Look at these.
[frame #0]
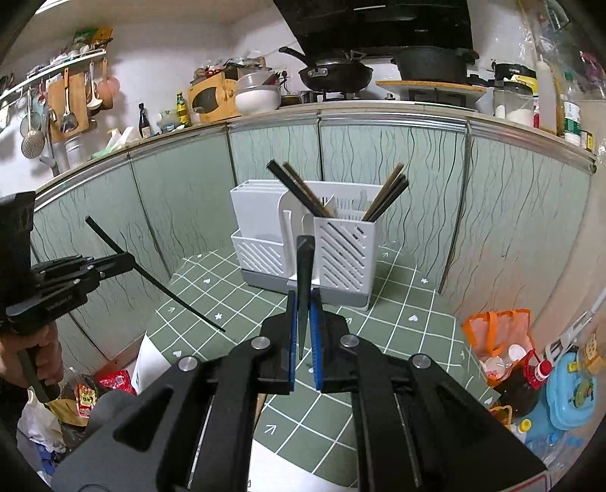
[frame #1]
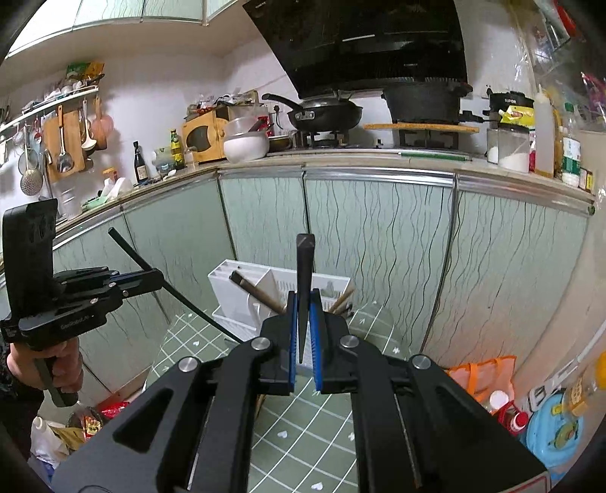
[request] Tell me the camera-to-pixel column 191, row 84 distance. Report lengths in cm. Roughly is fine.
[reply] roughly 119 centimetres
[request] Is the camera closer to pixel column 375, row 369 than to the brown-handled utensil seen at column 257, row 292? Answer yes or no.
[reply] yes
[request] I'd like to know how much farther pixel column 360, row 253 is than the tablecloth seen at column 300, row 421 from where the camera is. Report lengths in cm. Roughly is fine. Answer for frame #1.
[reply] roughly 40 centimetres
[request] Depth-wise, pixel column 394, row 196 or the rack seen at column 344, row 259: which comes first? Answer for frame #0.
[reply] pixel column 394, row 196
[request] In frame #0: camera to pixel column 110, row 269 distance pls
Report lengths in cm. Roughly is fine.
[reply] roughly 16 centimetres
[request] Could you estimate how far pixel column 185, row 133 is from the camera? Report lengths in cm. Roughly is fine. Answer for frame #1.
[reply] roughly 122 centimetres
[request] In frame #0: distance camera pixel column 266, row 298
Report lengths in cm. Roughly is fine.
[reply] roughly 40 centimetres
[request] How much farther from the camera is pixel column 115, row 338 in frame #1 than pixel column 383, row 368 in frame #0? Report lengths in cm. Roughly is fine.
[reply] 57 centimetres
